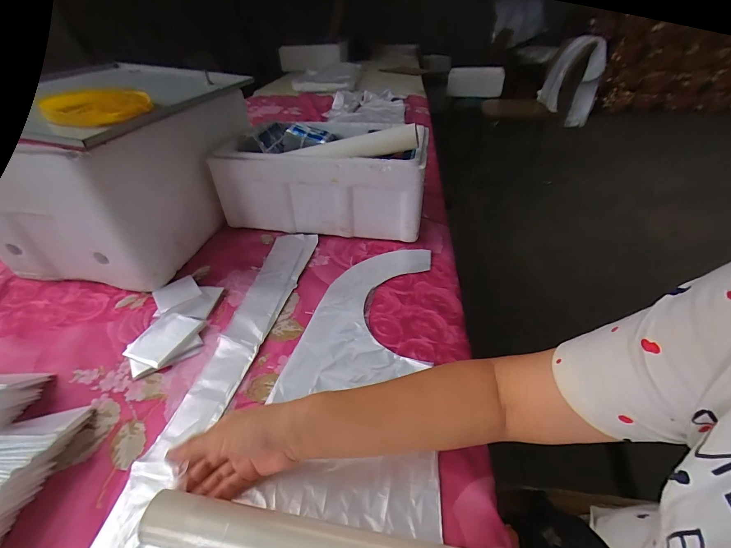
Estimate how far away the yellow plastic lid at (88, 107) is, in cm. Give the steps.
Edge pixels: (41, 114), (152, 102)
Real size ~ 15.4 cm
Size in the image = sqrt((152 - 41)**2 + (114 - 102)**2) = 112 px
Focal length ~ 330 px
Depth = focal length * real size / size in the image = 330 * 15.4 / 112 = 45.4 cm
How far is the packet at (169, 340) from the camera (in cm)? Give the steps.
Edge pixels: (123, 354), (205, 322)
Real size ~ 12.4 cm
Size in the image = sqrt((205 - 123)**2 + (354 - 322)**2) = 88 px
Depth = focal length * real size / size in the image = 330 * 12.4 / 88 = 46.5 cm
